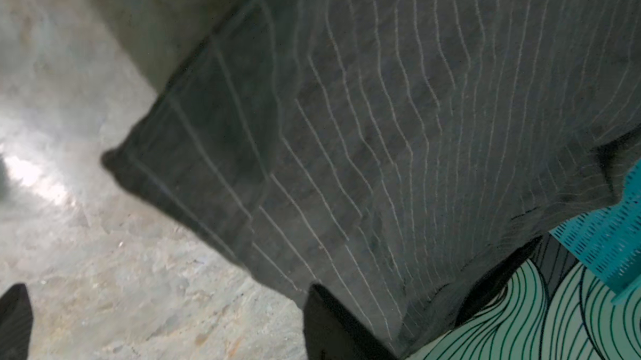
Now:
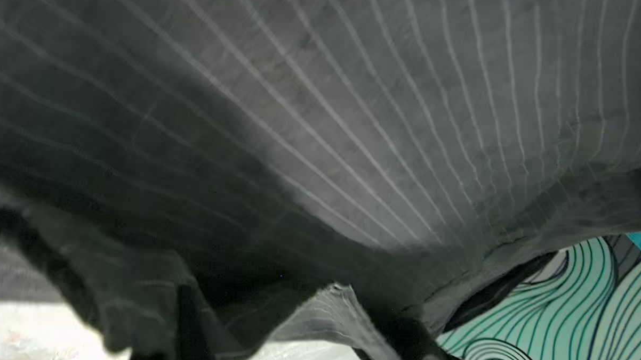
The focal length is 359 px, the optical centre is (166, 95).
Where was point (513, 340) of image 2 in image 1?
out of view
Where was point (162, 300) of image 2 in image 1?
on the gripper
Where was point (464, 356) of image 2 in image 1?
out of view
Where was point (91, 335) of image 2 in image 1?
hidden
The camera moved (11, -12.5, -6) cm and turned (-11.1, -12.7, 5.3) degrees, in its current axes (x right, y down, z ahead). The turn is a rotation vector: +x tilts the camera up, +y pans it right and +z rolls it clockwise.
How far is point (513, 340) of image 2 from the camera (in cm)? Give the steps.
Same point in image 1: out of view, so can't triangulate
Depth ≈ 63.9 cm
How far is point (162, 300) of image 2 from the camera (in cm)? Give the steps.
Same point in image 1: it moves with the camera, so can't triangulate
Depth ≈ 8.6 cm
